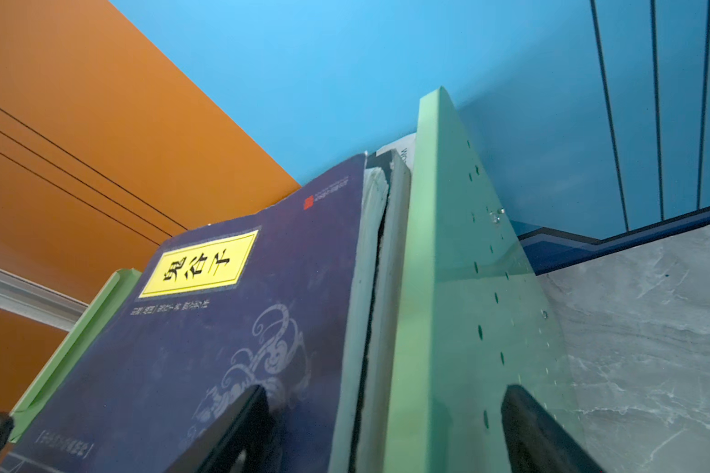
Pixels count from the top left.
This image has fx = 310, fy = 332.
Is the fingertip distance to the cover at (232, 315) shorter than 200mm? Reply YES or NO.
Answer:
YES.
